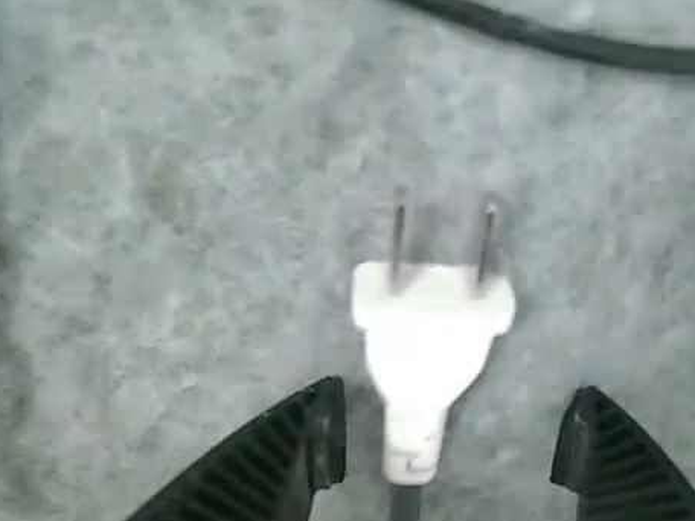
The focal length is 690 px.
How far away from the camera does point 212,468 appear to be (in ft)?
0.33

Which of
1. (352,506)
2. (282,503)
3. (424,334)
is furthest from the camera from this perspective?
(352,506)

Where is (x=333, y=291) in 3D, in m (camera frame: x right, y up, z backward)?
(-0.003, -0.006, -0.123)

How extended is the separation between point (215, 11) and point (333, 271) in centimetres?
4.5

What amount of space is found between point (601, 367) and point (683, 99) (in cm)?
4.9

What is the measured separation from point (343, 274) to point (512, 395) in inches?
1.59

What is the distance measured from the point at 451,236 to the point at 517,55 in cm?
3.1

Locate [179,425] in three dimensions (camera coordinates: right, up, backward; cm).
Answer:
(-3.3, -3.3, -13.8)

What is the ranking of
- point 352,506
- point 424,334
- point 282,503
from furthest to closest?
point 352,506 > point 424,334 > point 282,503

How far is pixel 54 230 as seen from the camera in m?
0.12

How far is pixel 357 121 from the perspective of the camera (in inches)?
4.33

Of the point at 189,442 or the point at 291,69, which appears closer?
the point at 291,69

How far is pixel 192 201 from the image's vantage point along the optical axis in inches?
4.65

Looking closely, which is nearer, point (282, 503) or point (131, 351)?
point (282, 503)

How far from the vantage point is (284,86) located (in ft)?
0.36

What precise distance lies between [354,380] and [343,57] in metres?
0.06

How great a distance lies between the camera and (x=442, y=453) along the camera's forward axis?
135 millimetres

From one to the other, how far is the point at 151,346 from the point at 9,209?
0.03 meters

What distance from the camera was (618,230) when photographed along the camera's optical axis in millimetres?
113

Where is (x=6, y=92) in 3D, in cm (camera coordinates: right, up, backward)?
(-5.3, 2.6, -11.4)

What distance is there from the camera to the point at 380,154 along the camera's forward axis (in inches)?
4.41

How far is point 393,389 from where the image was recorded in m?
0.13

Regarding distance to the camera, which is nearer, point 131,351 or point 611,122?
point 611,122
